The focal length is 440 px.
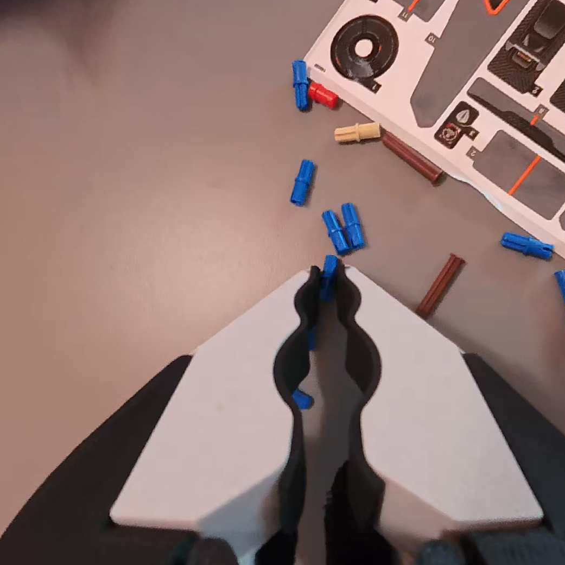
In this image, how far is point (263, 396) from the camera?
0.274 feet

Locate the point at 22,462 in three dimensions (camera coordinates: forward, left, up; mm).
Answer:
(176, 99, -71)

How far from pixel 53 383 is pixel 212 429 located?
125mm

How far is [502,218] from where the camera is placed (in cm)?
14.3

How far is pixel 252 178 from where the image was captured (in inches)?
6.54

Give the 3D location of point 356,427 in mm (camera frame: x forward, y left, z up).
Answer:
(75, -14, -26)

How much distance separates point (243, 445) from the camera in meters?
0.074

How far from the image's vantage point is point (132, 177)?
0.177 m

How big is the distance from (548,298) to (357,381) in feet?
0.260

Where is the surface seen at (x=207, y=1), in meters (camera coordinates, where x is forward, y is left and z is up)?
(0.177, 0.026, 0.104)

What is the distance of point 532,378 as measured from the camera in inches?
5.33

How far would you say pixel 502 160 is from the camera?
0.473 ft

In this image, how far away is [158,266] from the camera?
171 millimetres

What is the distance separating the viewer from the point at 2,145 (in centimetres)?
19.2
